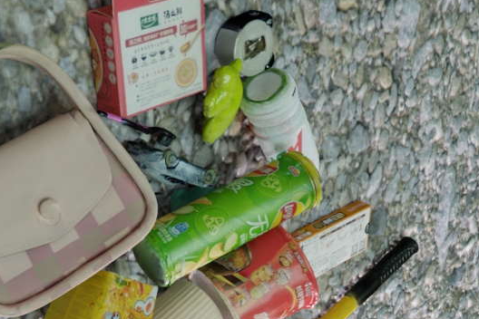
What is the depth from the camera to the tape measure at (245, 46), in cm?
92.0
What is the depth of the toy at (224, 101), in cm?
90.3
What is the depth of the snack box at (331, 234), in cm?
116.9
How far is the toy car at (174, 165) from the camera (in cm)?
89.5
